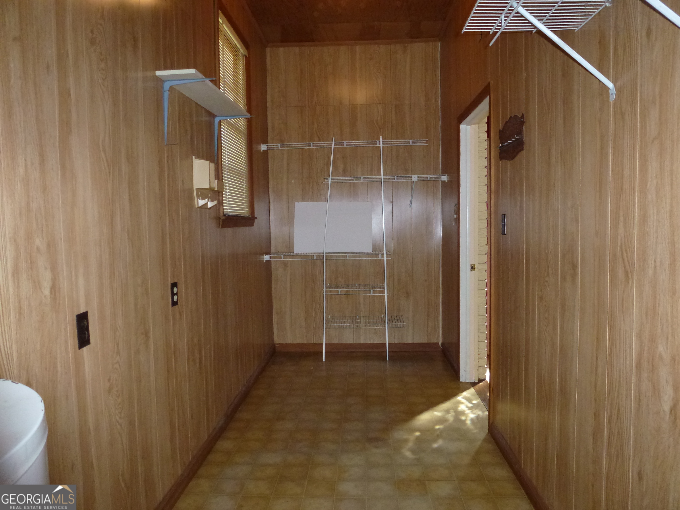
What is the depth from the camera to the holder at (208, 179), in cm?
271.1
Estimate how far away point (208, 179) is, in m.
2.668
